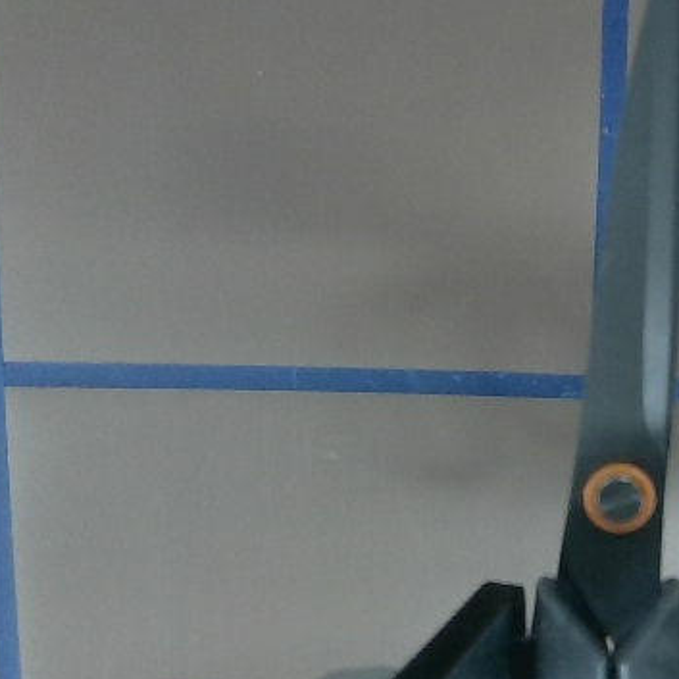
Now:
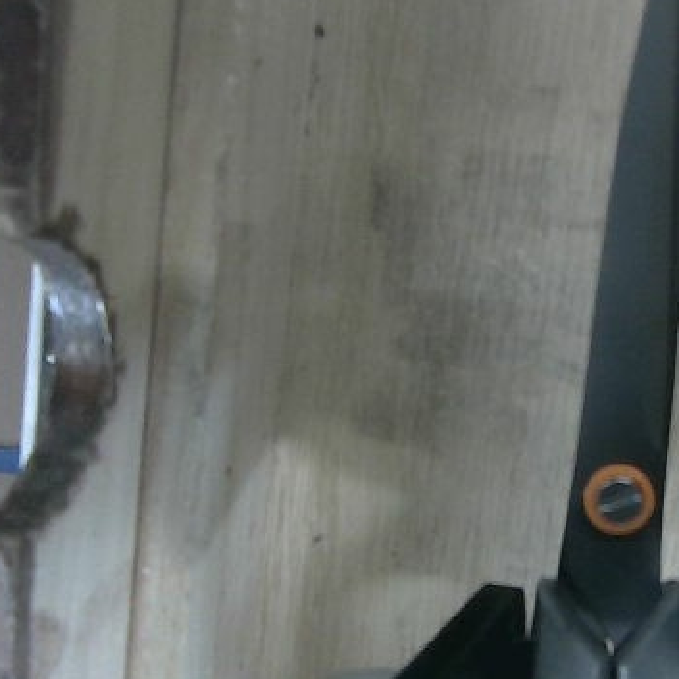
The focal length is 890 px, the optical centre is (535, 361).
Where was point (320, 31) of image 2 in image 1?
out of view
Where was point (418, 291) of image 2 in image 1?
out of view
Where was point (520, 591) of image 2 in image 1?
on the gripper
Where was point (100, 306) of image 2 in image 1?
out of view
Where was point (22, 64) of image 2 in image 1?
out of view
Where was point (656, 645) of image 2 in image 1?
moved
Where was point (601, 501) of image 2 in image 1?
moved
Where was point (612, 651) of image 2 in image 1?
moved
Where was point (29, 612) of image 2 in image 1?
out of view
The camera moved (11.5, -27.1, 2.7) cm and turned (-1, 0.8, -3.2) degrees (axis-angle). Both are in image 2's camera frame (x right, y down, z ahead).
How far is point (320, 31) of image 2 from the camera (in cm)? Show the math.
Same point in image 1: out of view, so can't triangulate
Estimated depth ≈ 16.8 cm
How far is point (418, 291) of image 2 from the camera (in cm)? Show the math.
Same point in image 1: out of view, so can't triangulate
Estimated depth ≈ 17.3 cm
